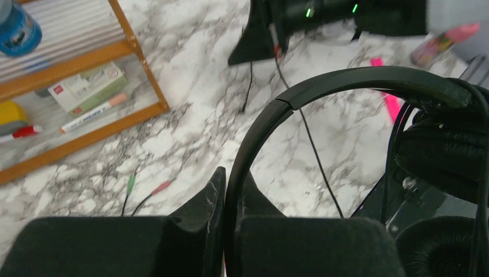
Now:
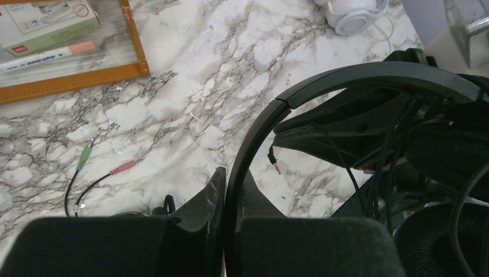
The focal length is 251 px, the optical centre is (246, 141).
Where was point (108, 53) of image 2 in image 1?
[137, 99]
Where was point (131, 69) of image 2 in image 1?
[155, 108]
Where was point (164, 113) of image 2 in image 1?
[187, 138]
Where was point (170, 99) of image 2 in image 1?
[190, 125]
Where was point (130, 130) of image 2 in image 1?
[162, 156]
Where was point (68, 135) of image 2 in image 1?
[117, 169]
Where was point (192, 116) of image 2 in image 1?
[210, 136]
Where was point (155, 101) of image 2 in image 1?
[178, 129]
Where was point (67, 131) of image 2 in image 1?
[116, 166]
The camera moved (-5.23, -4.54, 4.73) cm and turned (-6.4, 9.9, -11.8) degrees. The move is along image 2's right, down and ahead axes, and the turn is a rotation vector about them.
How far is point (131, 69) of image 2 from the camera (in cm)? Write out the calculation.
Match in image 1: (155, 108)
Lens distortion: small
With the camera's turn undone = (155, 108) rotated by (6.4, -9.9, 11.8) degrees = (112, 50)
Shift in x = 112 - 131 = -19 px
Pixels from centre = 112 - 246 = -134 px
Depth = (focal length * move right - pixels from centre * move ahead) / shift = (251 * (-5.23) - (-134) * 4.73) / (-19) = (-1312.73 - (-633.82)) / (-19) = -678.91 / (-19) = 35.7 cm
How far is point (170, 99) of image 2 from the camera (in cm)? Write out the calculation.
Match in image 1: (190, 125)
Lens distortion: small
With the camera's turn undone = (190, 125) rotated by (6.4, -9.9, 11.8) degrees = (149, 78)
Shift in x = 149 - 170 = -21 px
Pixels from centre = 149 - 246 = -97 px
Depth = (focal length * move right - pixels from centre * move ahead) / shift = (251 * (-5.23) - (-97) * 4.73) / (-21) = (-1312.73 - (-458.81)) / (-21) = -853.92 / (-21) = 40.7 cm
